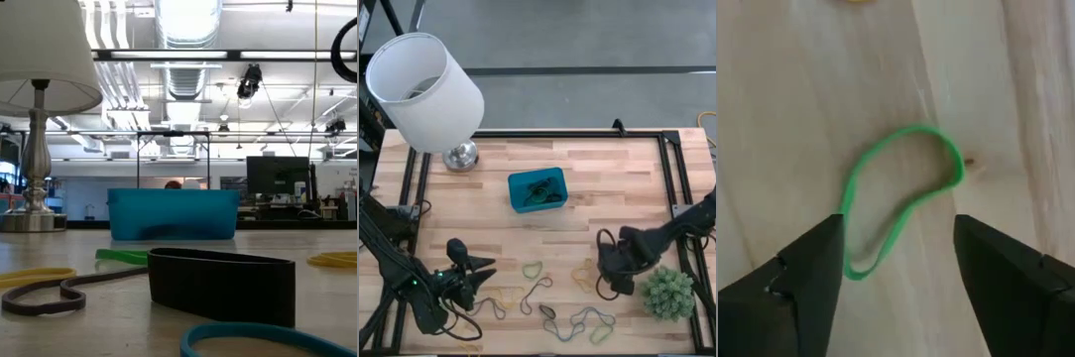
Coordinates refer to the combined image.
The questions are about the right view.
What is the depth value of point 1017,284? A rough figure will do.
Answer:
7 centimeters
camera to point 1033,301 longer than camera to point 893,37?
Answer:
no
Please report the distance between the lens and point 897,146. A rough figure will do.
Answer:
13 centimeters
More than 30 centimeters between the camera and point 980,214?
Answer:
no
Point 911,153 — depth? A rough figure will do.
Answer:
13 centimeters
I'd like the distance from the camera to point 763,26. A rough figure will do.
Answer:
11 centimeters
